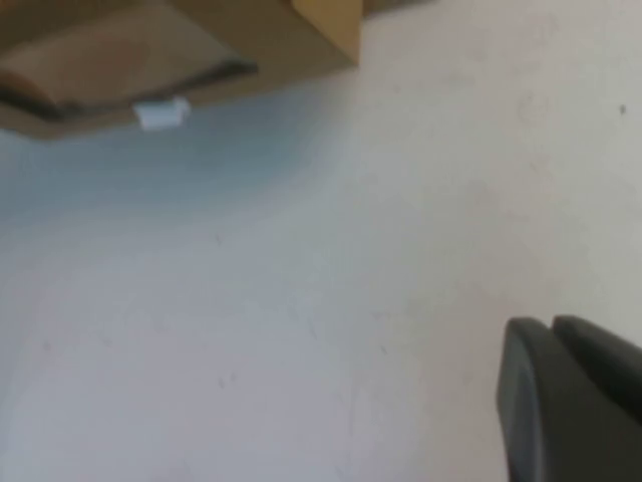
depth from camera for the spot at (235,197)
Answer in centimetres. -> 47.3cm.
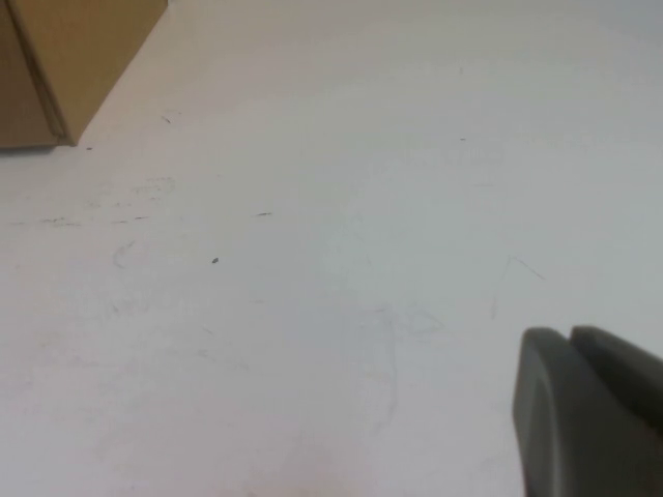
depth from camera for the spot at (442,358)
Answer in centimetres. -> 27.3cm.
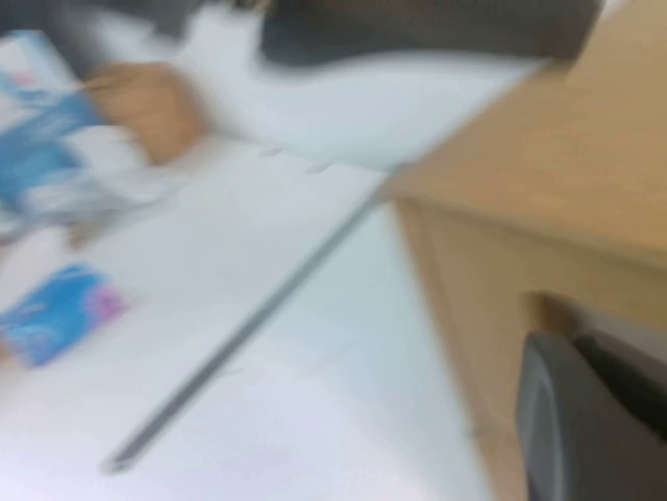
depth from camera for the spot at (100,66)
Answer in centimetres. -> 153.0cm.
